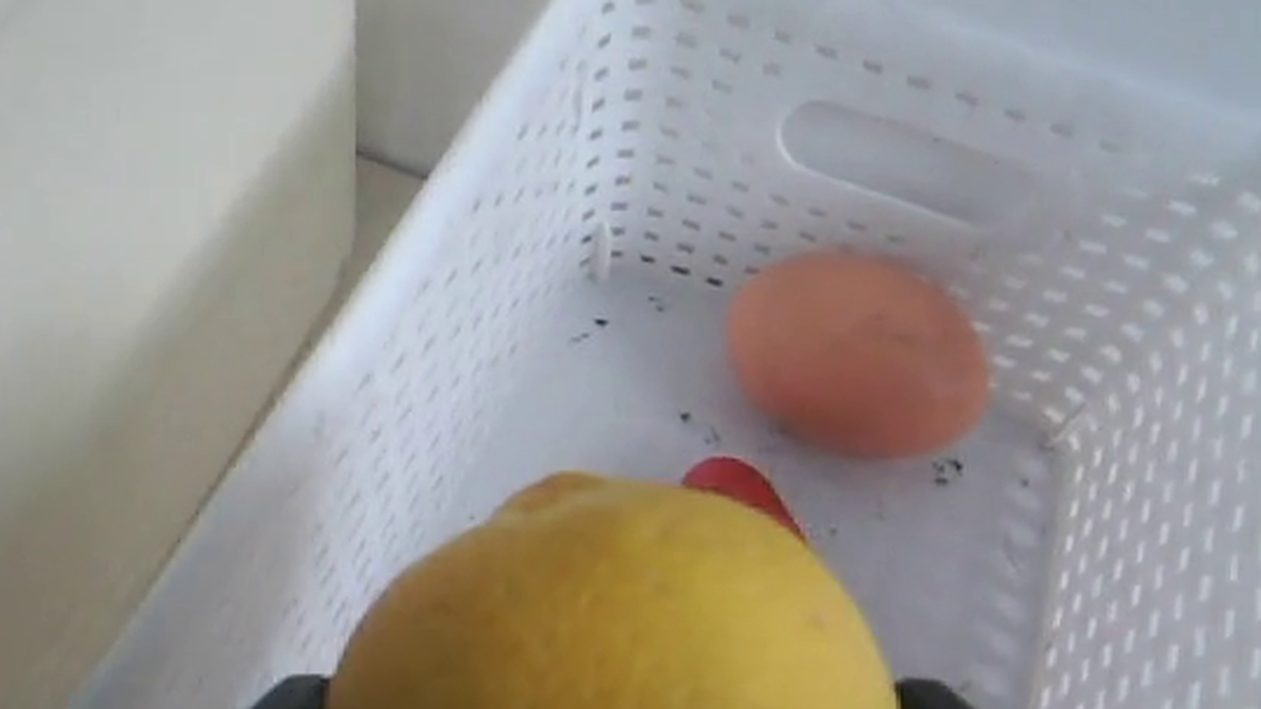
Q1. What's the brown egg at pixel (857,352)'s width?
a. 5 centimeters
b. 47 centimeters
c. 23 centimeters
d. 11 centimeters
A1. a

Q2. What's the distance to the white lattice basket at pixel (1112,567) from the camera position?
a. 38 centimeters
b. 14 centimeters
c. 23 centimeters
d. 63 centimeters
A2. c

